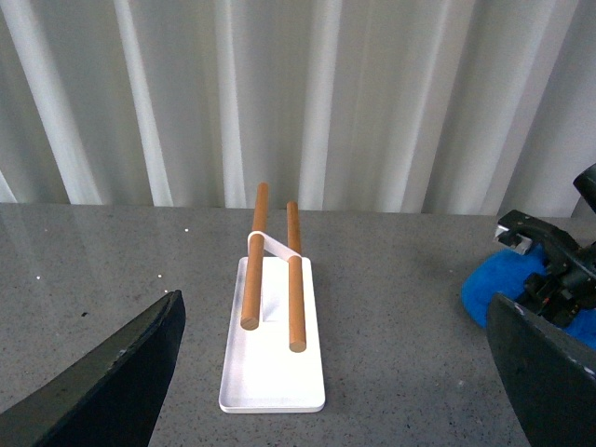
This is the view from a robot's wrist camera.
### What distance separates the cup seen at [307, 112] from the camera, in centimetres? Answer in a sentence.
I don't see the cup anywhere in the frame.

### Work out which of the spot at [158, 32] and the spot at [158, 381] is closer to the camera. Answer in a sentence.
Depth-wise, of the spot at [158, 32] and the spot at [158, 381], the nearer is the spot at [158, 381].

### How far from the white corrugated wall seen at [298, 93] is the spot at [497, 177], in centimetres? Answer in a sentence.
The distance of the spot at [497, 177] from the white corrugated wall seen at [298, 93] is about 40.5 cm.

